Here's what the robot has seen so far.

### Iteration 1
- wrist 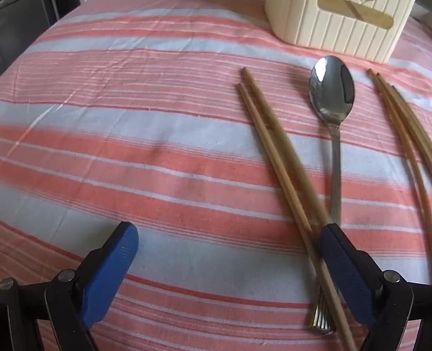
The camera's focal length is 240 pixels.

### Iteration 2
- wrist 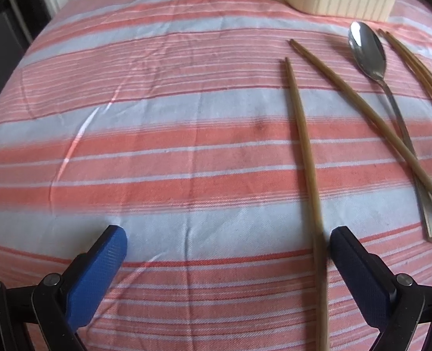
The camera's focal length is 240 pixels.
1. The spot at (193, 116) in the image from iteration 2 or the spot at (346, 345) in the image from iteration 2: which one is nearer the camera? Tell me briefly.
the spot at (346, 345) in the image from iteration 2
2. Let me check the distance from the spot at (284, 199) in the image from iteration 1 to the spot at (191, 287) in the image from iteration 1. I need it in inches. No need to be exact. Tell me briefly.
~3 inches
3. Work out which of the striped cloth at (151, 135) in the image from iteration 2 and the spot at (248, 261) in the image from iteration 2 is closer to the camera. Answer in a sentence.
I'd say the spot at (248, 261) in the image from iteration 2.
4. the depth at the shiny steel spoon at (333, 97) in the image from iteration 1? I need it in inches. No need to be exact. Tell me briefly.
Roughly 6 inches.
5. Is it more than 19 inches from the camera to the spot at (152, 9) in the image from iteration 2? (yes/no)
no
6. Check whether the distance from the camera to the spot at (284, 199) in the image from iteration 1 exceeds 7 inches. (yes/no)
no
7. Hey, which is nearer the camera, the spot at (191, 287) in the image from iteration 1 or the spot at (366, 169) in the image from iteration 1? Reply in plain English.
The spot at (191, 287) in the image from iteration 1, by the look of it.
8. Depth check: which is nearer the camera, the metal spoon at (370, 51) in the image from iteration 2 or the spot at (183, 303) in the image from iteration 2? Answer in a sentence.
The spot at (183, 303) in the image from iteration 2 is nearer the lens.
